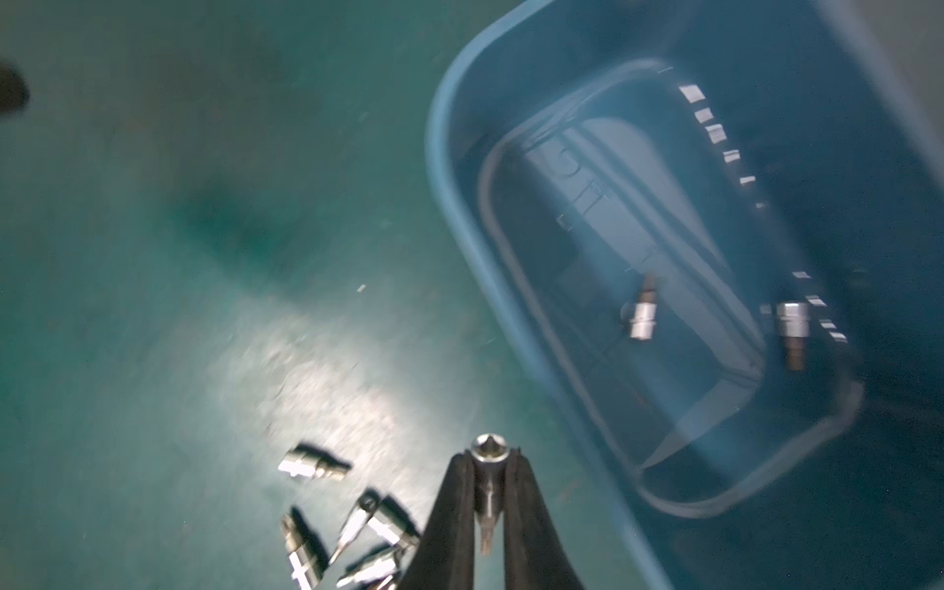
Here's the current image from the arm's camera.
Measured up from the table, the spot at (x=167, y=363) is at 0.0 centimetres.
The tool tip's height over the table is 9.4 centimetres.
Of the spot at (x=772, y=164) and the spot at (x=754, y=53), the spot at (x=754, y=53) is higher.
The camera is 19.3 centimetres above the table.
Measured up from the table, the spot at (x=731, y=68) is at 3.6 centimetres.
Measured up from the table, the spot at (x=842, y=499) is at 3.3 centimetres.
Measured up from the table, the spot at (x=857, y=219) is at 4.2 centimetres.
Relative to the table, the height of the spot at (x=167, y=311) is 0.0 centimetres.
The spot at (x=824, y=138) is 4.8 centimetres above the table.
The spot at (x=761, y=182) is 1.5 centimetres above the table.
